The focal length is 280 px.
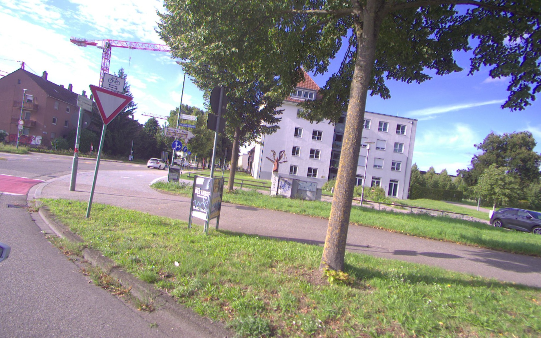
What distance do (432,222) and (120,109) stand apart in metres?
13.2

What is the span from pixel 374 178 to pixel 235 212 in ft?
122

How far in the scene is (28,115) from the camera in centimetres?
5034

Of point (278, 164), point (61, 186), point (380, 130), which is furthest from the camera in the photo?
point (380, 130)

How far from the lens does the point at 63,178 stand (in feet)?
44.7

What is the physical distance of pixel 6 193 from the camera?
317 inches

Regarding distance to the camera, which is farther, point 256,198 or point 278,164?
point 278,164

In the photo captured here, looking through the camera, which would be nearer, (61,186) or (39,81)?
(61,186)

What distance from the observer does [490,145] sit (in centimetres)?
6113

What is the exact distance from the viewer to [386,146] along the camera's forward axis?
1666 inches

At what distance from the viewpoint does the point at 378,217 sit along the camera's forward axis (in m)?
12.1

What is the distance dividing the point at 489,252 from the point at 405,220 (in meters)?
5.15

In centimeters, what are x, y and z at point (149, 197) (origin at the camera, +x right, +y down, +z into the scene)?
(-464, 78, 1058)

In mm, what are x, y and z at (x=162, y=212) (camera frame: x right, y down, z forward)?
(-3210, 1006, 8162)

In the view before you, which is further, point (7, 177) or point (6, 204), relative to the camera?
point (7, 177)

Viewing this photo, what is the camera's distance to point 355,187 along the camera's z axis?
4324 mm

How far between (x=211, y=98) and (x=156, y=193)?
7723 millimetres

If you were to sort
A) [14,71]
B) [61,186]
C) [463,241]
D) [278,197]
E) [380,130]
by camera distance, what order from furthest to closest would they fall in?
[14,71] > [380,130] > [278,197] > [61,186] > [463,241]

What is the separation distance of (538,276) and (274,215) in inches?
273

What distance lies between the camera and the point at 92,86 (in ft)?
19.0

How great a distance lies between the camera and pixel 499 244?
8.64 meters

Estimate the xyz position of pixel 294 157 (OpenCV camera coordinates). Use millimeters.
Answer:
(3422, -2712, 40950)

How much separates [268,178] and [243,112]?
1060 inches
